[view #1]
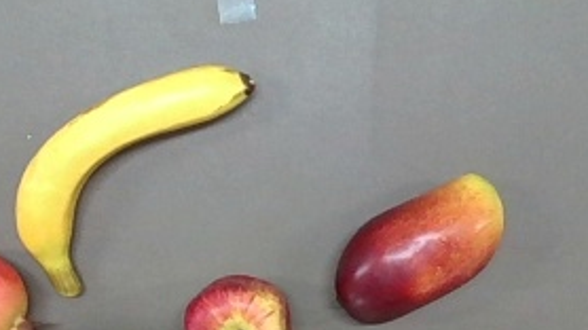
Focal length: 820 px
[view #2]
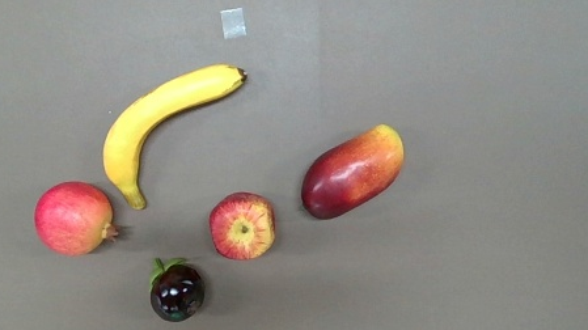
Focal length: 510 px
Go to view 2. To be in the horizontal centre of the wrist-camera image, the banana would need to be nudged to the right.
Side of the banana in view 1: left.
